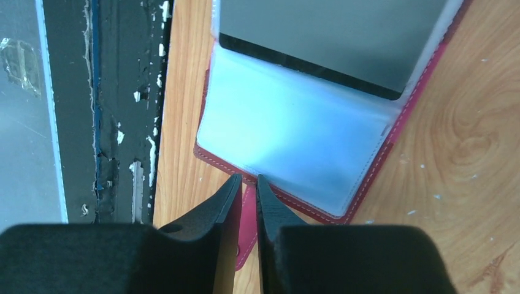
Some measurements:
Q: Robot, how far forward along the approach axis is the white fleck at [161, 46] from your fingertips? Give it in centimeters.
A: About 7.3 cm
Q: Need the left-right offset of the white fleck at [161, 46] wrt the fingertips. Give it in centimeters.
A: Left by 5.5 cm
